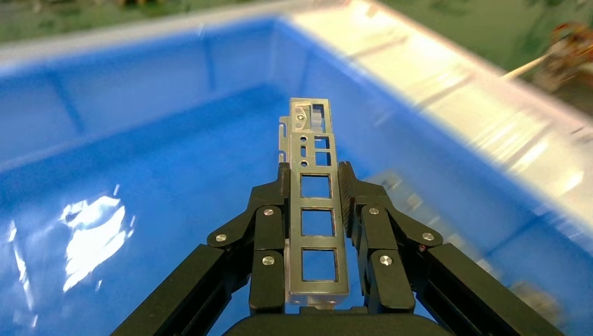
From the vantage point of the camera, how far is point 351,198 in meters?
0.136

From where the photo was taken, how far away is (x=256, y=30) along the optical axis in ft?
1.005

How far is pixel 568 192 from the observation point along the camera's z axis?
1.062ft

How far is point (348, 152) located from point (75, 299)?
240 mm

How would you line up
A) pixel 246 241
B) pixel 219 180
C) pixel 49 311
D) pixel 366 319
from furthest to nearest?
pixel 219 180
pixel 49 311
pixel 246 241
pixel 366 319

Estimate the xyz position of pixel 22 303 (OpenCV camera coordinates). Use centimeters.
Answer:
(-16.7, 8.0, 18.4)

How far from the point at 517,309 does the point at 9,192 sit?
317 mm

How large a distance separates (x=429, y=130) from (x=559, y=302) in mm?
140

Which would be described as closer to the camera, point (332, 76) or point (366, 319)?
point (366, 319)

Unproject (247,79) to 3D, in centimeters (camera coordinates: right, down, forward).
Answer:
(-5.6, -10.3, 33.9)

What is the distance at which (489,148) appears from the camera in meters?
0.358

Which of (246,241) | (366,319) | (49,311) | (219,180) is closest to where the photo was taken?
(366,319)

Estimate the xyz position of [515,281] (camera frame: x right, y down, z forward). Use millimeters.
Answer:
(155, 78, 215)

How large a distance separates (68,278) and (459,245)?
0.910ft

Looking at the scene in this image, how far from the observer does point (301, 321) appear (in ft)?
0.242

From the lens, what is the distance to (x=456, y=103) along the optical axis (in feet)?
1.353

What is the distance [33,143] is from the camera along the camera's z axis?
0.248 metres

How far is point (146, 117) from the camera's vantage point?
0.291 meters

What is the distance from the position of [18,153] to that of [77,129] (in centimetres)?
4.6

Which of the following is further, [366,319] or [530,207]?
[530,207]

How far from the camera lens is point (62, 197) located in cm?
23.3

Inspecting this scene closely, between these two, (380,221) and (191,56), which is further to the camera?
(191,56)

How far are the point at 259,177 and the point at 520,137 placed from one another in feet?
1.101
